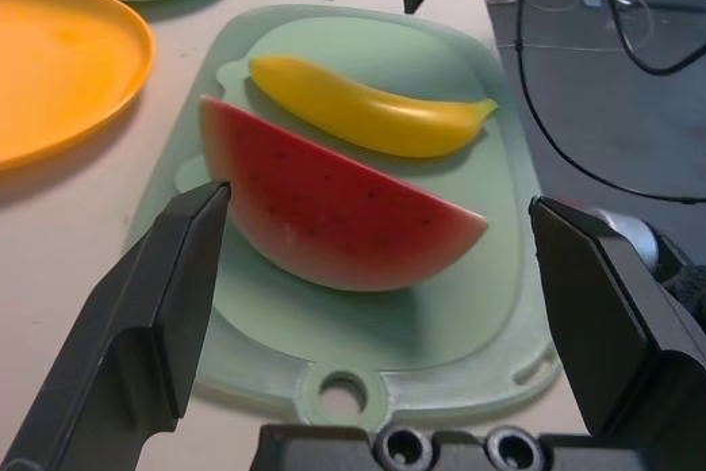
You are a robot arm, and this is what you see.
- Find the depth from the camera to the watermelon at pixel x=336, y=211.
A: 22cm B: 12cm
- A
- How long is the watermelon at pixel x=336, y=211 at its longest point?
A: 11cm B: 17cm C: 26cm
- A
